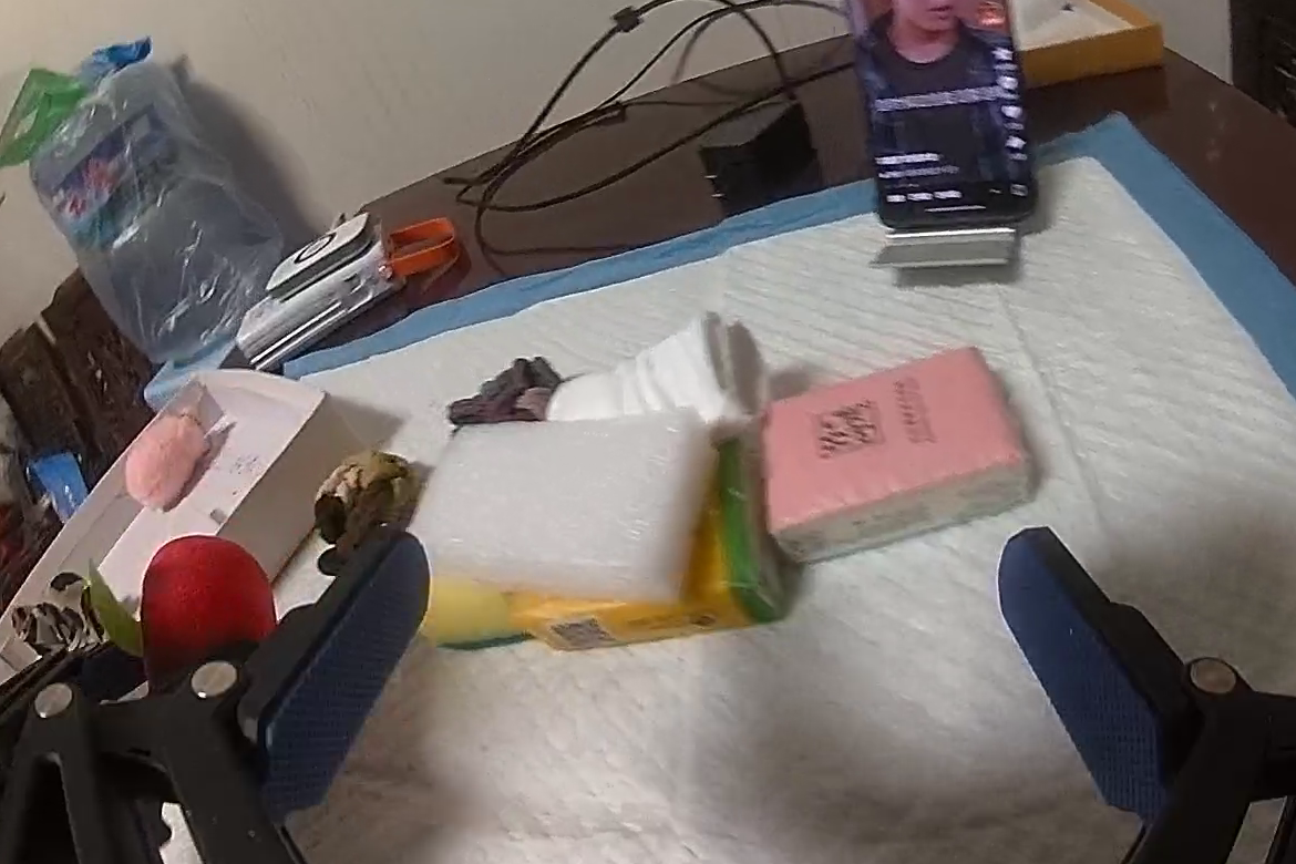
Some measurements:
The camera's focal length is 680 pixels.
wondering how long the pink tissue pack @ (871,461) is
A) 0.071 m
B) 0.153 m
A)
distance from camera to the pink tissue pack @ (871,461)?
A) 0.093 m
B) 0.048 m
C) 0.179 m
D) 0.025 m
C)
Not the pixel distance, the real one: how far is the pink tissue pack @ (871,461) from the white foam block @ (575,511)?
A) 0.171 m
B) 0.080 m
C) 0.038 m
B)
